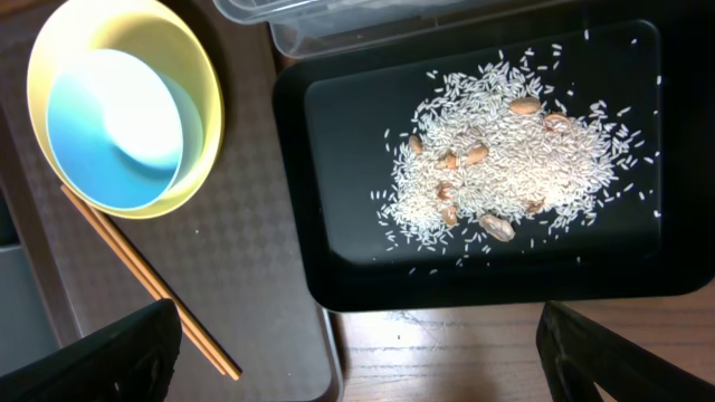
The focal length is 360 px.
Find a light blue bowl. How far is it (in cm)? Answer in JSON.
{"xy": [115, 135], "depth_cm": 31.9}
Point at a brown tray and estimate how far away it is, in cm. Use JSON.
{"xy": [219, 247], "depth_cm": 33.0}
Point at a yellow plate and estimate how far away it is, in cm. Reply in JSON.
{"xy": [135, 27], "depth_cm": 29.8}
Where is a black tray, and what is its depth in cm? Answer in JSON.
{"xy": [346, 95], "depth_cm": 28.1}
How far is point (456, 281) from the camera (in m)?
0.293
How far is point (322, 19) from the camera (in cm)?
26.1
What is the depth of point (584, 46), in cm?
24.3
